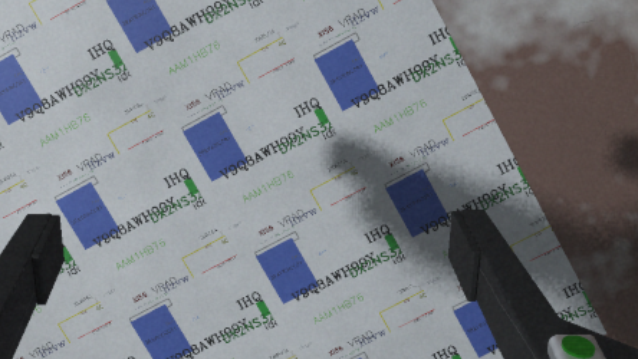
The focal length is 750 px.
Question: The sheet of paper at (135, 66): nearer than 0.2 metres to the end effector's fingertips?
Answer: yep

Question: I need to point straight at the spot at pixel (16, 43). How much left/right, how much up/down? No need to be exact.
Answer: left: 0.08 metres / up: 0.01 metres

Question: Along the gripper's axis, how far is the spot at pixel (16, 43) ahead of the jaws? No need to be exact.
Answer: 0.11 metres

